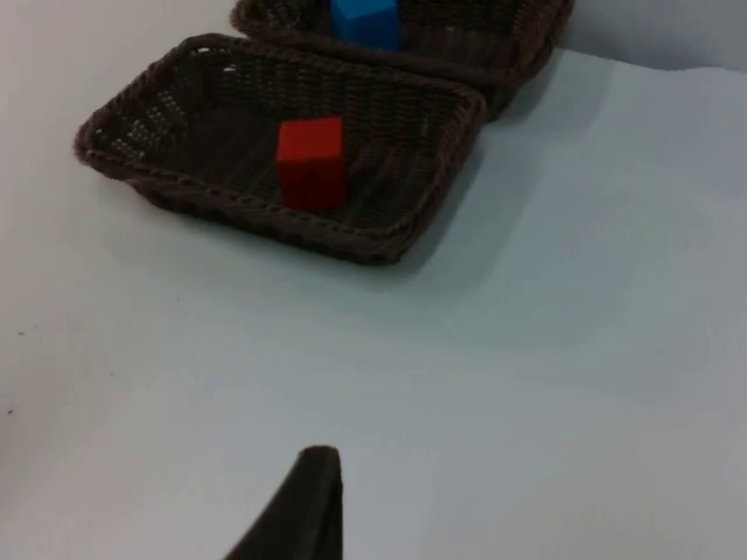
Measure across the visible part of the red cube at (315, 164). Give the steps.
True size ≈ 5.0 cm
Edges: (277, 167), (345, 163)
Size in the image = √((345 − 277)² + (167 − 163)²) = 68 px
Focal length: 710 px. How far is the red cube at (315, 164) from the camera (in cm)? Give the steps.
Depth = focal length × true size / size in the image = 710 × 5.0 / 68 = 52.2 cm
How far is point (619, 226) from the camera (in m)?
0.56
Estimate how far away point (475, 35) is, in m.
0.72
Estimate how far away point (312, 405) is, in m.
0.46
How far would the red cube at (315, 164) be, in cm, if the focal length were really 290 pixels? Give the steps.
Depth = focal length × true size / size in the image = 290 × 5.0 / 68 = 21.3 cm
